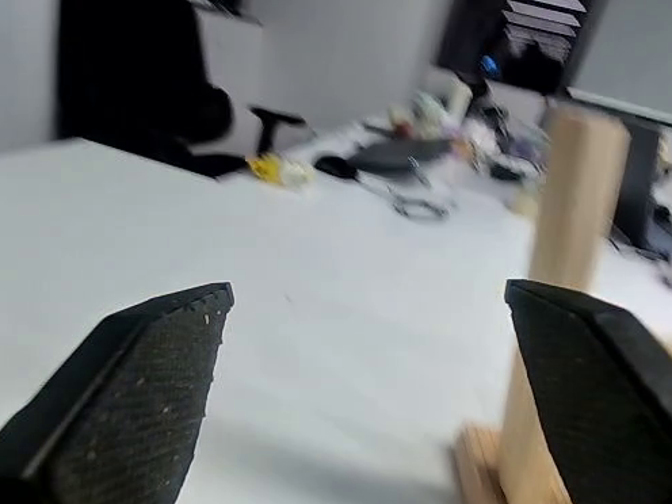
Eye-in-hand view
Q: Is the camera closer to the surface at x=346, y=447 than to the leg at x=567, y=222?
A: No.
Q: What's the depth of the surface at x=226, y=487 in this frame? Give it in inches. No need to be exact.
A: Roughly 9 inches.
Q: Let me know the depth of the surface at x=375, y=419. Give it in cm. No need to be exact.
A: Roughly 30 centimetres.
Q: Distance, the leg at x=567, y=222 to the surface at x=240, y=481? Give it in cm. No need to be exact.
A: Roughly 23 centimetres.
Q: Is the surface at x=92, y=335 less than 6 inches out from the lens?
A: Yes.
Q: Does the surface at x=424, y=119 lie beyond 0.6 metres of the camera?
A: Yes.
